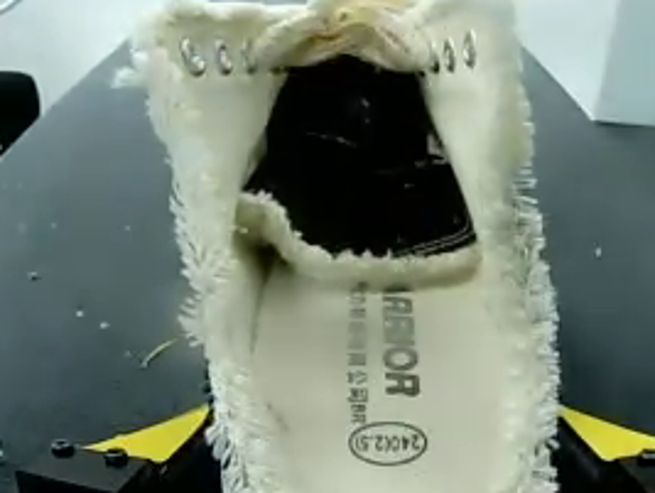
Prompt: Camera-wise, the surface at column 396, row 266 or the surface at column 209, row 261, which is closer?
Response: the surface at column 209, row 261

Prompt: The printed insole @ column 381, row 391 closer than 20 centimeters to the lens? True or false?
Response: true

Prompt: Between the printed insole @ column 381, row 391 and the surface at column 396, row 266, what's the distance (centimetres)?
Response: 4.1 centimeters

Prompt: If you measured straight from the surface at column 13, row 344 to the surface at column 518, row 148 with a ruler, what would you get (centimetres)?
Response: 17.3 centimeters

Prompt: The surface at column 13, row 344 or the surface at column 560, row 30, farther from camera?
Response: the surface at column 560, row 30

